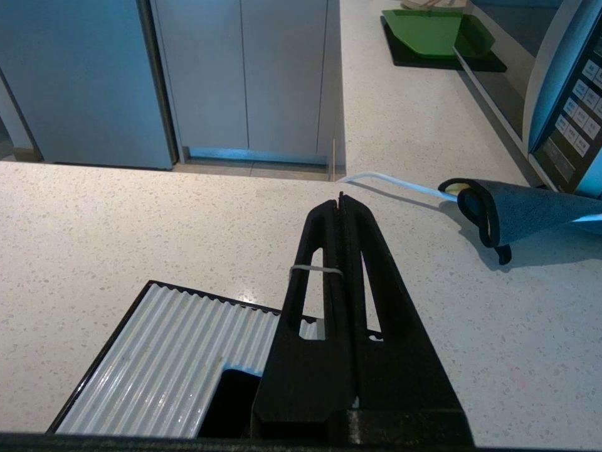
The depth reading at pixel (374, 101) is 63.8cm.
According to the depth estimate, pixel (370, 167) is 51.3cm from the camera.
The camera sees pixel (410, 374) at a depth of 7.2cm.
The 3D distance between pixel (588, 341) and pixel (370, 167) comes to 29.1cm.
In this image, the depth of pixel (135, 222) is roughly 42.8cm.
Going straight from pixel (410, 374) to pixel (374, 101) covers 61.5cm.
